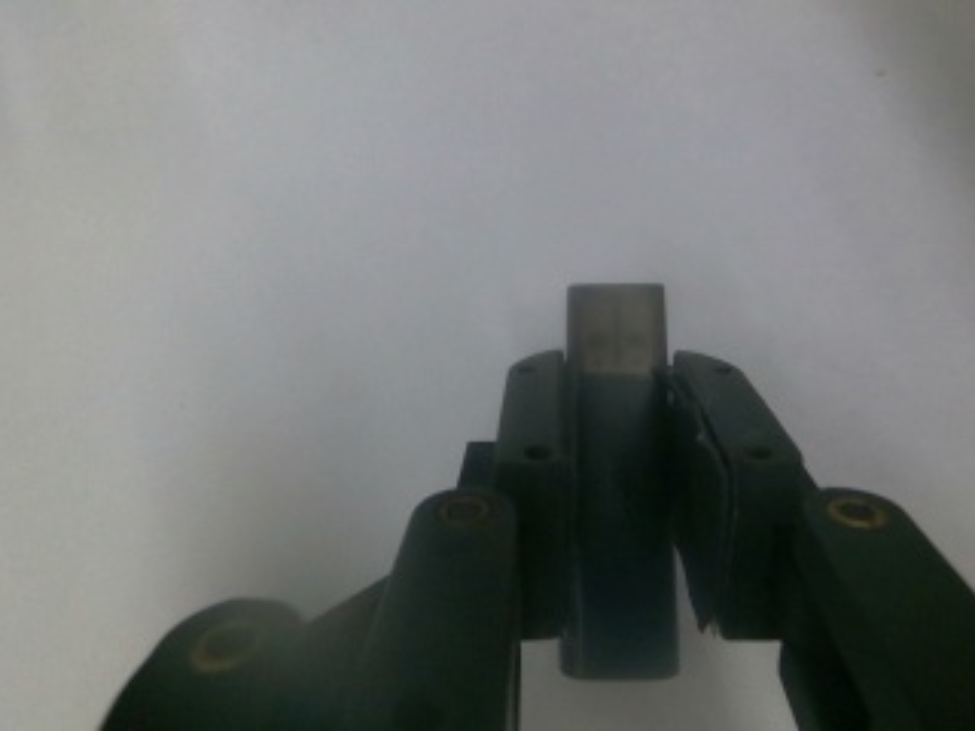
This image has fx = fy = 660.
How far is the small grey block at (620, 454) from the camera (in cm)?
9.1
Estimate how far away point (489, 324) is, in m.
0.15
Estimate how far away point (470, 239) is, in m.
0.16
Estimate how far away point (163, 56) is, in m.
0.18
